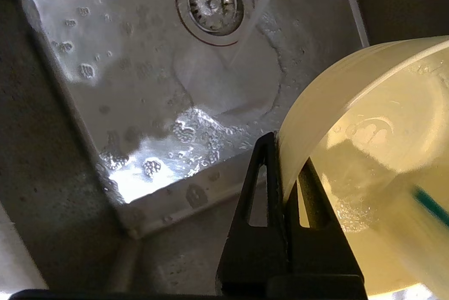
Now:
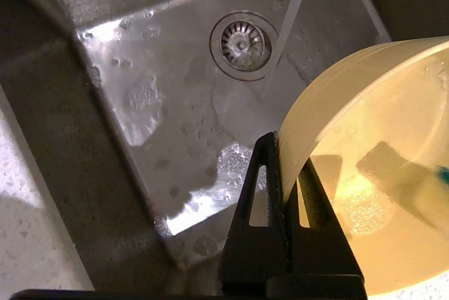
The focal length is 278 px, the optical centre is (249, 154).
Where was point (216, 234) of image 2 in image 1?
[174, 204]
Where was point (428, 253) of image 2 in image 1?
[381, 245]
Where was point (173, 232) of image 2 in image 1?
[126, 200]
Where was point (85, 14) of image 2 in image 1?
out of view
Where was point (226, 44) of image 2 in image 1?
[194, 1]
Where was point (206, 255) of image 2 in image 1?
[162, 224]
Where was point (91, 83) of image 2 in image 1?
[29, 24]
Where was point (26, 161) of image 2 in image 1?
out of view
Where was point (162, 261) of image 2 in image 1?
[114, 230]
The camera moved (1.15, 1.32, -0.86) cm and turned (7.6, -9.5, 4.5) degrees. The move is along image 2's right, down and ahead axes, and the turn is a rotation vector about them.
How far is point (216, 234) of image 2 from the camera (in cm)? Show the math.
In image 1: (174, 204)
Lens distortion: small
Without the rotation = (174, 204) rotated by (-7.6, 9.5, -4.5) degrees = (226, 245)
Shift in y = 245 - 234 = 11 px
Pixels from centre = 245 - 154 = 91 px
Depth = (focal length * move down - pixels from centre * move ahead) / shift = (278 * 1.32 - 91 * (-0.86)) / 11 = (366.96 - (-78.26)) / 11 = 445.22 / 11 = 40.5 cm
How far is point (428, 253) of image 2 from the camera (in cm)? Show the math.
In image 1: (381, 245)
Lens distortion: small
Without the rotation = (381, 245) rotated by (-7.6, 9.5, -4.5) degrees = (463, 286)
Shift in x = 463 - 428 = 35 px
Pixels from centre = 463 - 249 = 214 px
Depth = (focal length * move right - pixels from centre * move ahead) / shift = (278 * 1.15 - 214 * (-0.86)) / 35 = (319.7 - (-184.04)) / 35 = 503.74 / 35 = 14.4 cm
